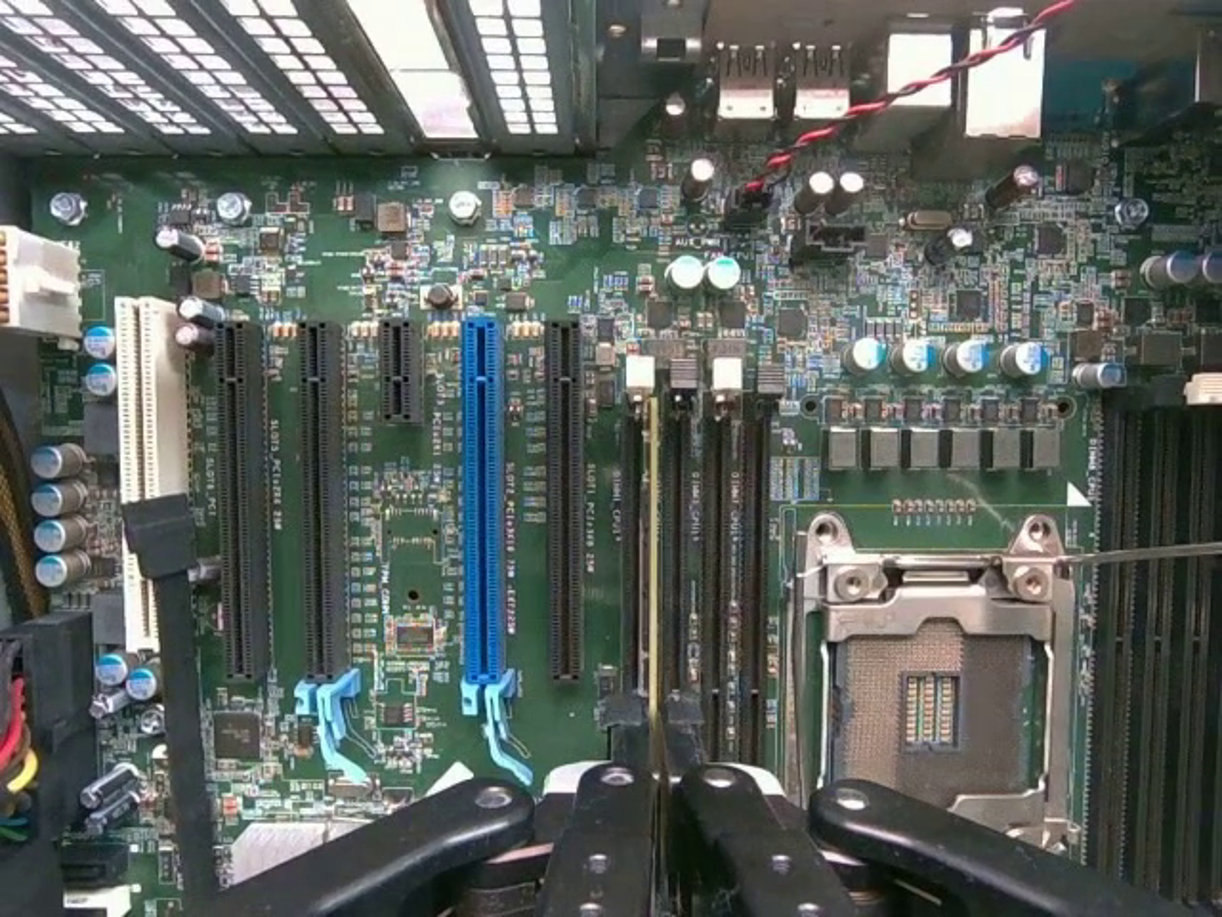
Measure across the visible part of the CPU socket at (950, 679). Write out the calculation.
Real span ≈ 6.7 cm
Opposite edges: (822, 683), (1072, 677)
Apparent span = √((1072 - 822)² + (683 - 677)²) = 250 px
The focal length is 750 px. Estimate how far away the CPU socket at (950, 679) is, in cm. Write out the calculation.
Distance = focal length · real span / apparent span = 750 · 6.7 / 250 = 20.1 cm
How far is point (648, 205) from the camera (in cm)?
19.1
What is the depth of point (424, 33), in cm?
13.3
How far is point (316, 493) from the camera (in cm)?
18.8
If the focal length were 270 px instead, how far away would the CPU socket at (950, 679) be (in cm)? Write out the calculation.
Distance = focal length · real span / apparent span = 270 · 6.7 / 250 = 7.2 cm
